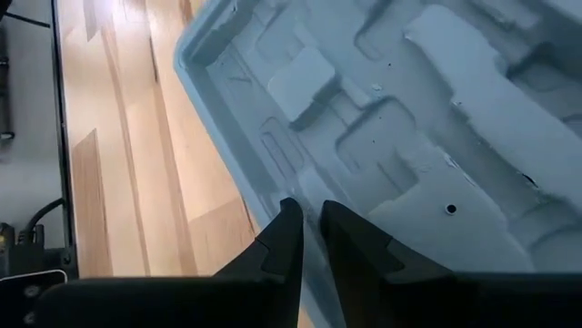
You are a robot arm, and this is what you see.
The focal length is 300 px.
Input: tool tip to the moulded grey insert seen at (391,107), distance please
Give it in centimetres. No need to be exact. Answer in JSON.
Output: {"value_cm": 5}
